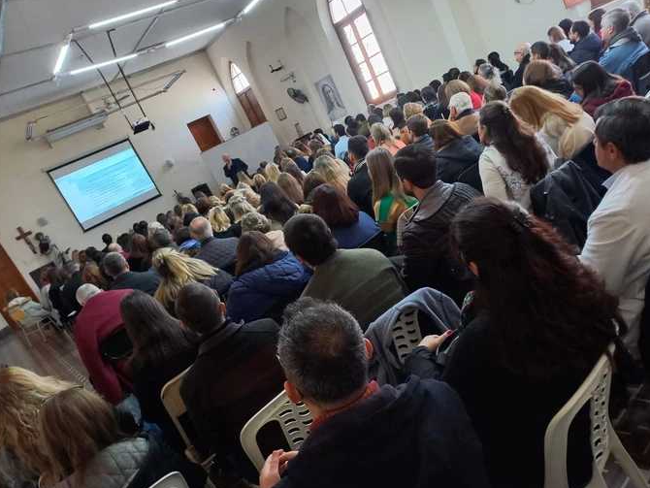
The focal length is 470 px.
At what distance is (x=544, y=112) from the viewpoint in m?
2.49

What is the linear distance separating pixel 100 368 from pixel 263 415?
1.79 m

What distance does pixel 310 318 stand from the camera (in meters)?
1.05

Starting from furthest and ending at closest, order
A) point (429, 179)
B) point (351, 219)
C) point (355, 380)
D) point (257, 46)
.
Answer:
point (257, 46) > point (351, 219) > point (429, 179) > point (355, 380)

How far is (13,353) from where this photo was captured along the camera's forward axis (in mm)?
8226

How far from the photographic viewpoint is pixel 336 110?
10.5 m

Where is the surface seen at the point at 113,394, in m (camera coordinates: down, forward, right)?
(0.92, 2.90, -1.29)

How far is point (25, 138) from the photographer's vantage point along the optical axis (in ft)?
36.1

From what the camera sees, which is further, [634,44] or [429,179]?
[634,44]

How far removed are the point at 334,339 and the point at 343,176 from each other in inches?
121

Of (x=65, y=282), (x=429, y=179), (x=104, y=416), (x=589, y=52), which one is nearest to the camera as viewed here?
(x=104, y=416)

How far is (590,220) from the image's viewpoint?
144 cm

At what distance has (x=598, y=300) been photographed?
3.52 feet

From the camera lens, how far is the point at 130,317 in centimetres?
223

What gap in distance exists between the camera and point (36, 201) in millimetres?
11166

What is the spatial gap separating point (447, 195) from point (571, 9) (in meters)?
6.15

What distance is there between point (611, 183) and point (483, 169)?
0.90m

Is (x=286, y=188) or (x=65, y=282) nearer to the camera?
(x=286, y=188)

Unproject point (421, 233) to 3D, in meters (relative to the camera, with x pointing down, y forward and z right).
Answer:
(-0.05, 2.07, 0.43)

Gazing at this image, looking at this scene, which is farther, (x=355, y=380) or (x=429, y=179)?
(x=429, y=179)

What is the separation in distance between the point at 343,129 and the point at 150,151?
7.48 m

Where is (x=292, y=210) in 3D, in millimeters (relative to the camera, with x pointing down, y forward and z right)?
(-278, 3890, -265)

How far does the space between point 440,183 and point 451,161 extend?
0.73 meters
